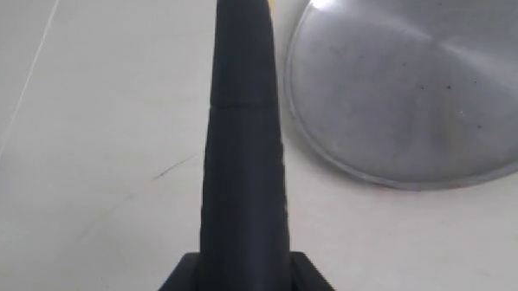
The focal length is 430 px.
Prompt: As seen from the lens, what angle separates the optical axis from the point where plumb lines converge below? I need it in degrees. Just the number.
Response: 41

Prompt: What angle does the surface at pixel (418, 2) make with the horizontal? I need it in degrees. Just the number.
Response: 4

